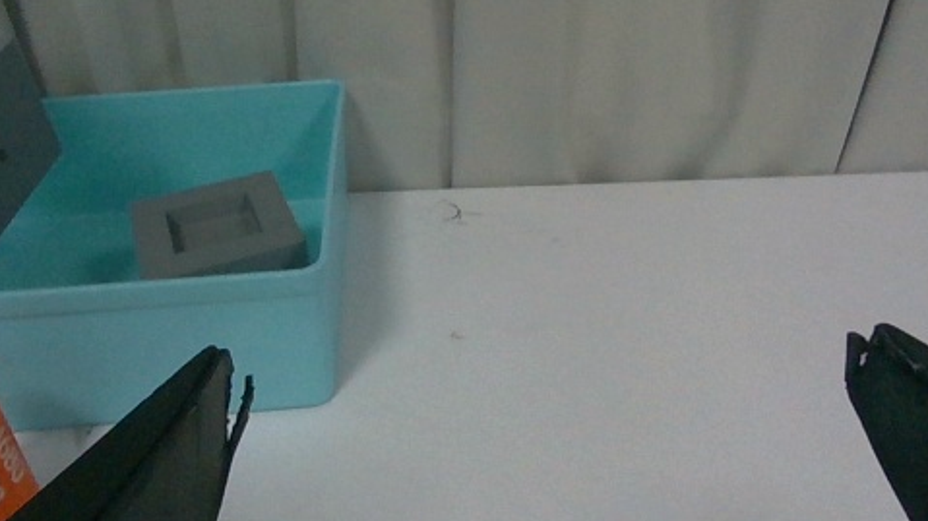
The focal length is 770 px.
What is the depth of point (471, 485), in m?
0.390
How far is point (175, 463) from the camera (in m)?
0.082
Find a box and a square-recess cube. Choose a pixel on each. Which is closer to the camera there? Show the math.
Box: pixel (51, 314), depth ≈ 37.7 cm
Square-recess cube: pixel (231, 227), depth ≈ 46.3 cm
Depths: 37.7 < 46.3
Closer to the camera: box
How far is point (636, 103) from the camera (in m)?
0.600
